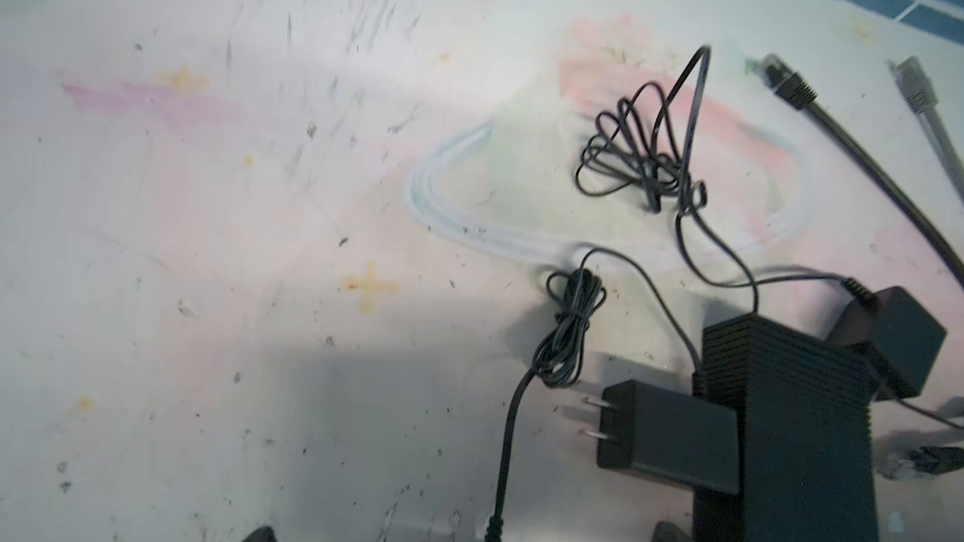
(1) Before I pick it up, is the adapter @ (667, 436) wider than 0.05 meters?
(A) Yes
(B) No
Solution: (B)
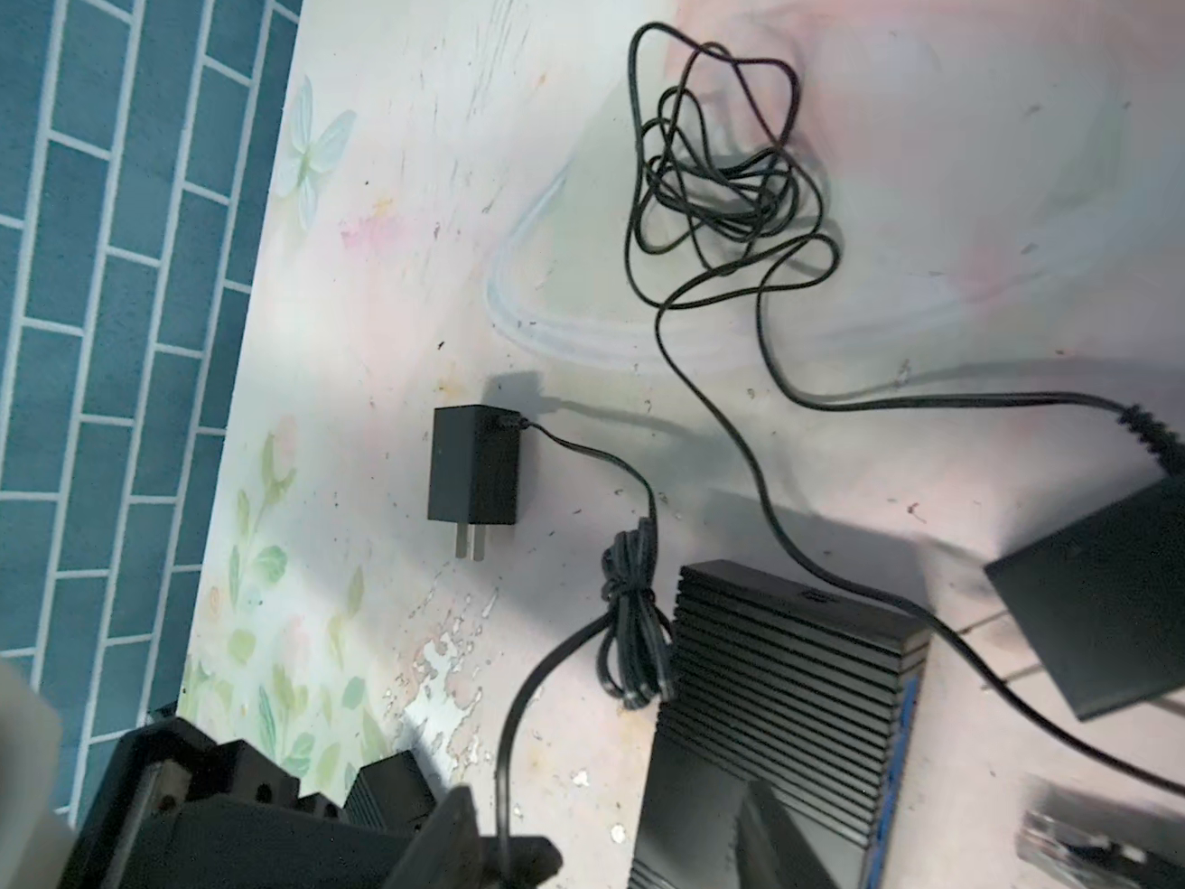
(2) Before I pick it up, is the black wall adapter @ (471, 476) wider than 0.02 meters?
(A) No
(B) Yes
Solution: (B)
